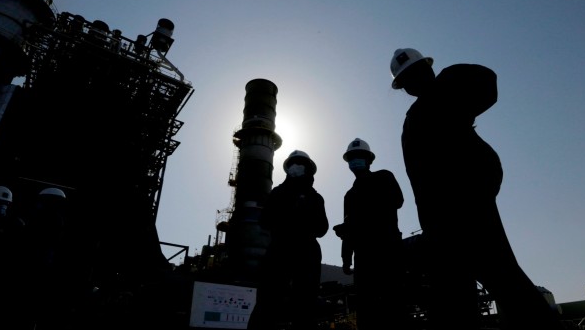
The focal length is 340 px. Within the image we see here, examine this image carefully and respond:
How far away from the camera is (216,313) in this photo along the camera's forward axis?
9.65 m

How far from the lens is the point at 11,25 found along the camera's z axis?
21517mm

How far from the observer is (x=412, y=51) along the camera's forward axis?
259 cm

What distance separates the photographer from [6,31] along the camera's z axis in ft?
69.3

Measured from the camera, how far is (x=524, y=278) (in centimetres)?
168

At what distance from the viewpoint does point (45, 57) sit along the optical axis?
19.0 meters

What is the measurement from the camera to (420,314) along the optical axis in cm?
1380

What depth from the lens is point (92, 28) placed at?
800 inches

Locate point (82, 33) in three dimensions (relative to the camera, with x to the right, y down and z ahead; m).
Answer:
(-12.51, -7.81, 19.49)

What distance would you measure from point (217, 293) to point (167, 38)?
20442mm

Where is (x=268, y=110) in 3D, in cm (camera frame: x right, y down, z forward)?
(-186, -415, 2578)

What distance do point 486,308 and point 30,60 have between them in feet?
88.2

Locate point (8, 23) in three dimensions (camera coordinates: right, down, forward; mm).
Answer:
(-18797, -9345, 21402)

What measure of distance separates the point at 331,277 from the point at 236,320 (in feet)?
118

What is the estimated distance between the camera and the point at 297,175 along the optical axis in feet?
15.3
